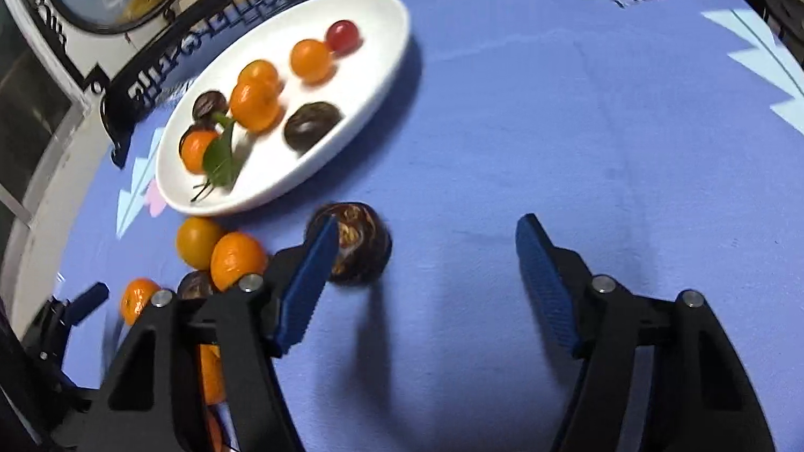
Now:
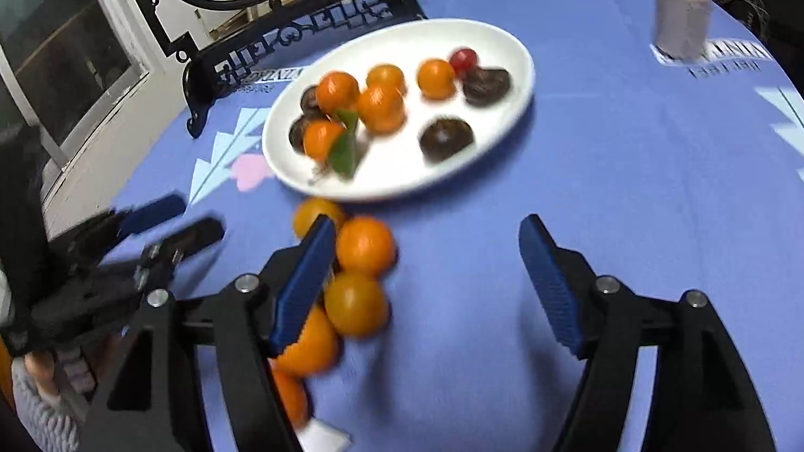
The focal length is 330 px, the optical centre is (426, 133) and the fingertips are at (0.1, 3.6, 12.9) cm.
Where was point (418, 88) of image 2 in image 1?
[295, 75]
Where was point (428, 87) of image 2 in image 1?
[301, 72]
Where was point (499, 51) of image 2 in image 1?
[378, 16]
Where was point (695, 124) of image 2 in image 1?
[626, 60]
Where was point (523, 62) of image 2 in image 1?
[399, 22]
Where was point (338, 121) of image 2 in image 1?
[218, 128]
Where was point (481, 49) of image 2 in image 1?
[360, 18]
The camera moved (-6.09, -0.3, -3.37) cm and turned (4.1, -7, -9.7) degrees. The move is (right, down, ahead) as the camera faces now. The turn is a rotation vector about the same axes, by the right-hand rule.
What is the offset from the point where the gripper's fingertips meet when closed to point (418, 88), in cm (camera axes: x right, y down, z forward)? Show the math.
Same point in image 1: (295, 75)
Lens distortion: too large to triangulate
Depth ≈ 32.5 cm
Right of the camera = (x - centre x) · depth / focal length = (418 - 426) · 32.5 / 330 = -0.8 cm
Down from the camera = (y - centre y) · depth / focal length = (88 - 133) · 32.5 / 330 = -4.4 cm
Offset = (right, down, depth) - fingertips = (-0.8, -4.4, 32.5) - (0.1, 3.6, 12.9) = (-0.9, -8.0, 19.6) cm
Between the fingers? no
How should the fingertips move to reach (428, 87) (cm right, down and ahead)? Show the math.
Same point in image 1: (301, 72)
Lens distortion: too large to triangulate
Depth ≈ 29.1 cm
Right of the camera = (x - centre x) · depth / focal length = (428 - 426) · 29.1 / 330 = 0.2 cm
Down from the camera = (y - centre y) · depth / focal length = (87 - 133) · 29.1 / 330 = -4.1 cm
Offset = (right, down, depth) - fingertips = (0.2, -4.1, 29.1) - (0.1, 3.6, 12.9) = (0.1, -7.7, 16.2) cm
Between the fingers? no
